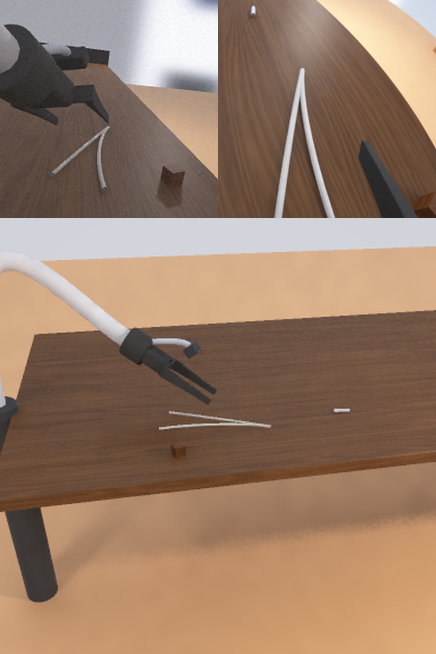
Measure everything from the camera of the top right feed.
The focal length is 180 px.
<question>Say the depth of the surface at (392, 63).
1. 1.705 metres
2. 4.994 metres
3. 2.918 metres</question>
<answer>1</answer>
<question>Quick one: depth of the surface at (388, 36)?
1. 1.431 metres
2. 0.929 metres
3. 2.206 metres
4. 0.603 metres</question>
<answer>3</answer>
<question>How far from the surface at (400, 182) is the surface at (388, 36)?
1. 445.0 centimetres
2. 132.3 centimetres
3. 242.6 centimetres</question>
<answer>3</answer>
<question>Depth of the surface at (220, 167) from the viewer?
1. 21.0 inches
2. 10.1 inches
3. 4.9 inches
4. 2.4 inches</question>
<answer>3</answer>
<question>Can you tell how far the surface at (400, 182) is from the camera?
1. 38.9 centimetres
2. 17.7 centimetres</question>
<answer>2</answer>
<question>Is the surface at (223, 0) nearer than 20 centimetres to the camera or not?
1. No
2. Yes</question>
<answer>1</answer>
